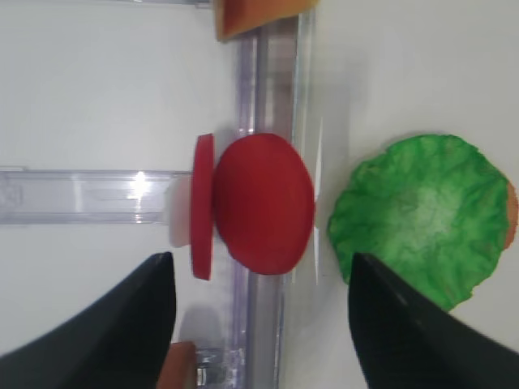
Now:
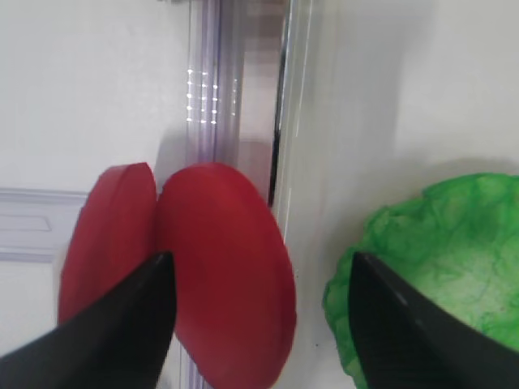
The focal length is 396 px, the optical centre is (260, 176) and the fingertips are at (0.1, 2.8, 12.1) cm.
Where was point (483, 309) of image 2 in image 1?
[434, 230]
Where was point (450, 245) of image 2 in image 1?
[407, 185]
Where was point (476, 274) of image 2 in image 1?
[426, 204]
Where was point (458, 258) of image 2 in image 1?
[413, 194]
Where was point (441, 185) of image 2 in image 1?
[397, 145]
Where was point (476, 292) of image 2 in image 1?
[428, 218]
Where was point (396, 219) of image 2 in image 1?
[370, 169]
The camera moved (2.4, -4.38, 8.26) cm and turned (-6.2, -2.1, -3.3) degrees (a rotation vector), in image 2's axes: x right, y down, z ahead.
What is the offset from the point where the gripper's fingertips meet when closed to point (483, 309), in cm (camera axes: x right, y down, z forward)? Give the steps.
Same point in image 1: (434, 230)
Lens distortion: small
Without the rotation = (434, 230) rotated by (6.2, 2.1, 3.3) degrees = (447, 198)
Shift in y = 198 - 309 = -111 px
Pixels from centre = 198 - 176 = 22 px
Depth = (focal length * move down - pixels from centre * move ahead) / shift = (396 * (-4.38) - 22 * 8.26) / (-111) = (-1734.48 - 181.72) / (-111) = -1916.2 / (-111) = 17.3 cm
Right of the camera = (x - centre x) * depth / focal length = (483 - 260) * 17.3 / 396 = 9.7 cm
Down from the camera = (y - centre y) * depth / focal length = (309 - 176) * 17.3 / 396 = 5.8 cm
From the fingertips = (right, down, depth) - fingertips = (9.7, 5.8, 17.3) - (0.1, 2.8, 12.1) = (9.6, 3.0, 5.2) cm
If I closed now, would that point be between the fingertips? no
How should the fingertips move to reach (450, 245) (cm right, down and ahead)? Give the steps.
Same point in image 1: (407, 185)
Lens distortion: small
Without the rotation = (407, 185) rotated by (6.2, 2.1, 3.3) degrees = (425, 151)
Shift in y = 151 - 245 = -94 px
Pixels from centre = 151 - 176 = -25 px
Depth = (focal length * move down - pixels from centre * move ahead) / shift = (396 * (-4.38) - (-25) * 8.26) / (-94) = (-1734.48 - (-206.5)) / (-94) = -1527.98 / (-94) = 16.3 cm
Right of the camera = (x - centre x) * depth / focal length = (450 - 260) * 16.3 / 396 = 7.8 cm
Down from the camera = (y - centre y) * depth / focal length = (245 - 176) * 16.3 / 396 = 2.8 cm
From the fingertips = (right, down, depth) - fingertips = (7.8, 2.8, 16.3) - (0.1, 2.8, 12.1) = (7.7, 0.0, 4.2) cm
If I closed now, would that point be between the fingertips? no
